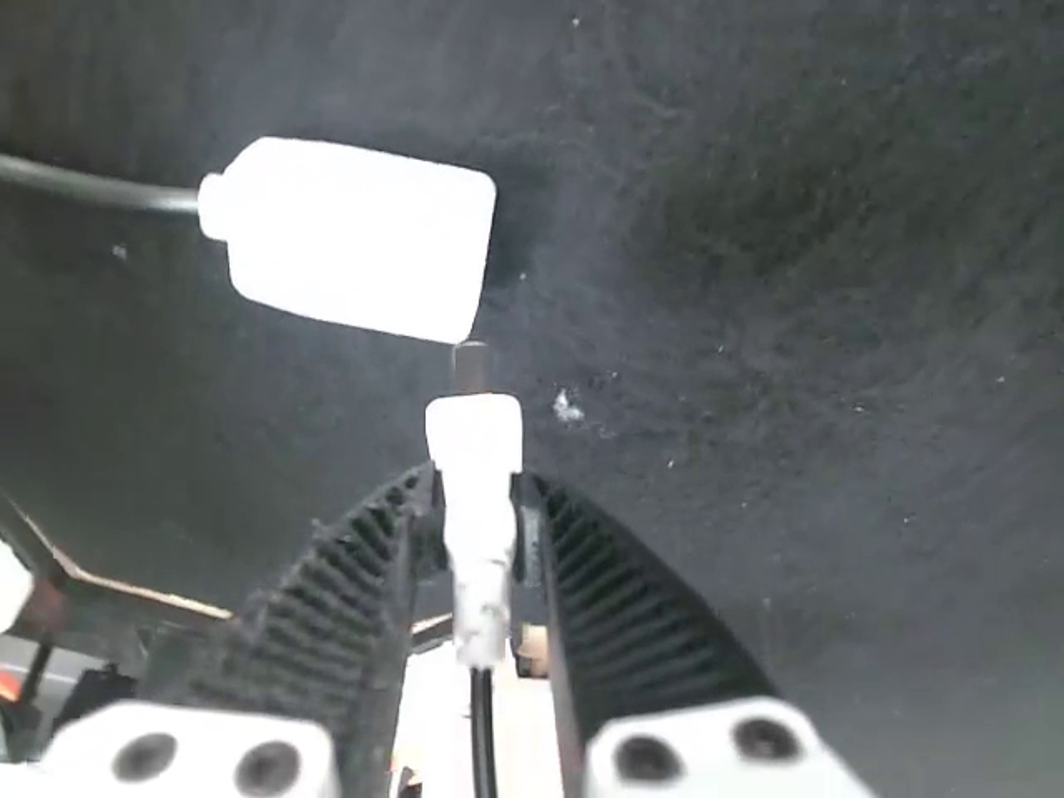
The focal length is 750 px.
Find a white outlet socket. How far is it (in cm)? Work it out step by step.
Position in the image: (353, 238)
Edge pixels: (200, 208), (486, 261)
Size in the image = √((486 - 200)² + (261 - 208)²) = 291 px
Real size ≈ 5.6 cm
Distance from the camera = focal length · real size / size in the image = 750 · 5.6 / 291 = 14.4 cm
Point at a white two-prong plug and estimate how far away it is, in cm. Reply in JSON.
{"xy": [474, 454], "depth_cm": 12.9}
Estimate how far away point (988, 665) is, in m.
0.251
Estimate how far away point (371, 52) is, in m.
0.137
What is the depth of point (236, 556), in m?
0.234
